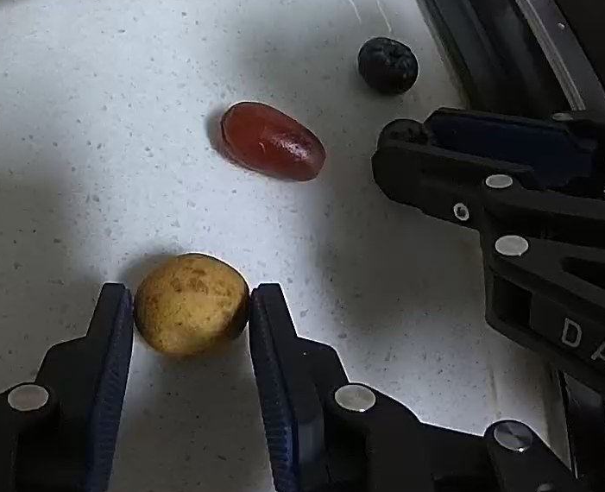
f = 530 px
When you look at this picture and think about how far things are from the camera, which would you say is nearer, pixel [180, 77] or the tan fruit near [192, 318]?
The tan fruit near [192, 318] is the nearer one.
Work out whether pixel [1, 84] or pixel [242, 63] is the more distant one.
Pixel [242, 63] is more distant.
How far back from the lens is pixel [576, 454]?
0.147 meters, roughly.
Give me the depth of pixel [314, 258].
Around 0.153 meters.
Please estimate how far pixel [180, 77] lies from the tan fruit near [192, 318].
I'd say 0.086 meters.
Give the depth of pixel [316, 236] relative to the camera.
Approximately 0.155 meters.
What's the camera depth reading for pixel [76, 228]?
About 0.135 meters.
